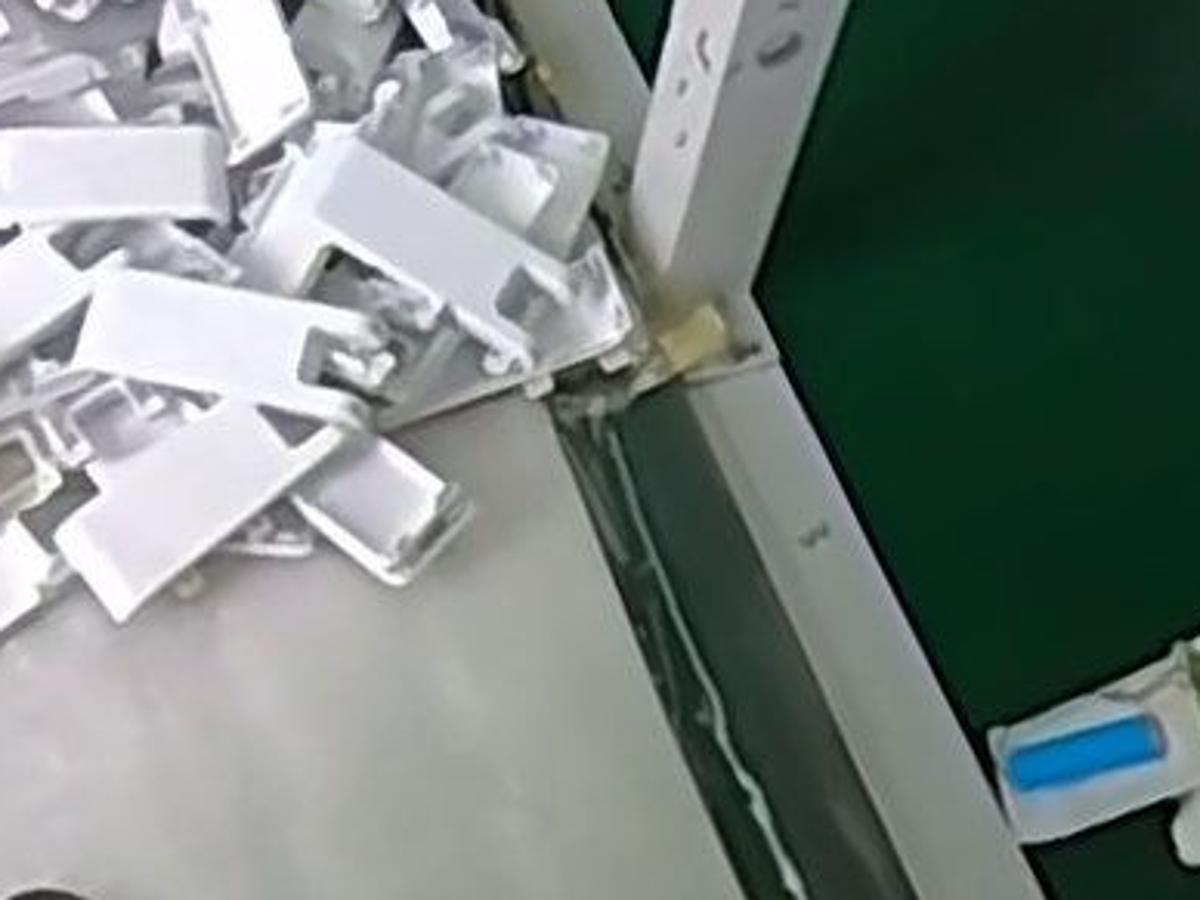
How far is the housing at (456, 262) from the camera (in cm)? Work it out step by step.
Endpoints: (318, 151), (565, 303)
True size ≈ 10.2 cm
Size in pixels = √((565 - 318)² + (303 - 151)²) = 290 px
Focal length ≈ 1900 px
Depth = focal length × true size / size in pixels = 1900 × 10.2 / 290 = 66.8 cm
